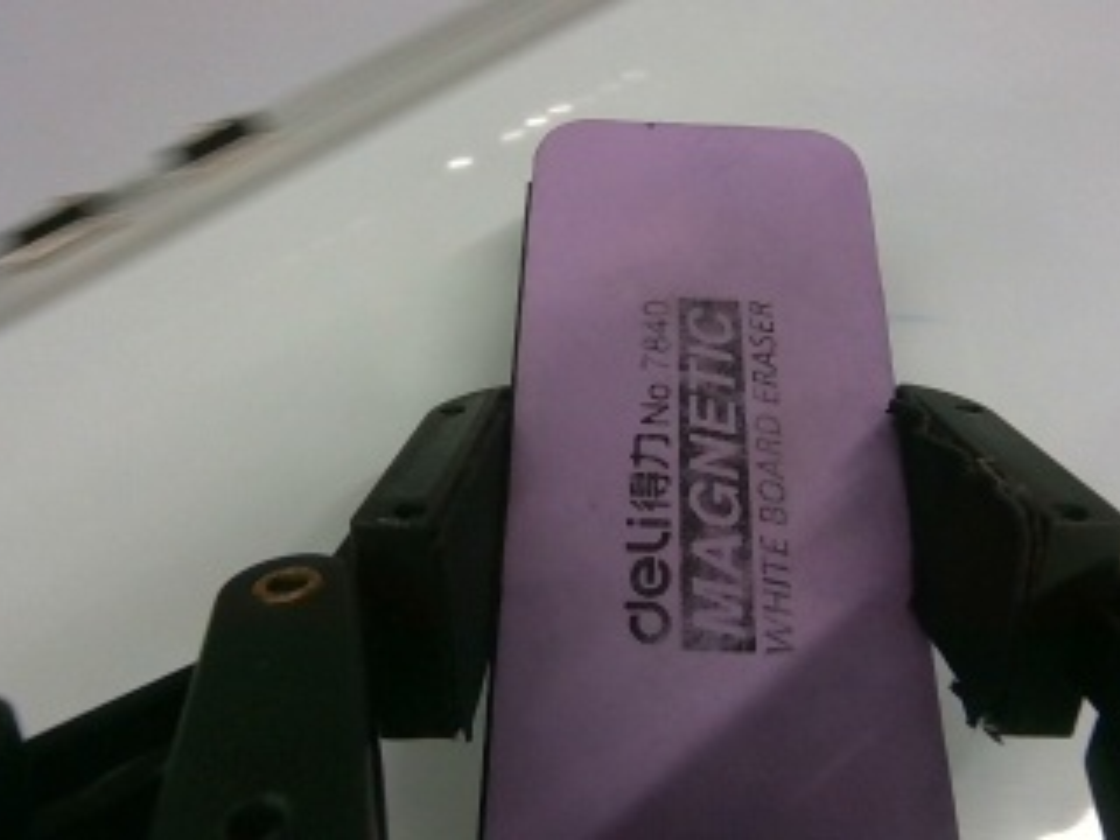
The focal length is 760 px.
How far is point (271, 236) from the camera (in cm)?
14.7
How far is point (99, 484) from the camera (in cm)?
12.8
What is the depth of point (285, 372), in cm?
13.6
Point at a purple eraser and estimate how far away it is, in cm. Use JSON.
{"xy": [715, 705], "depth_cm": 7.7}
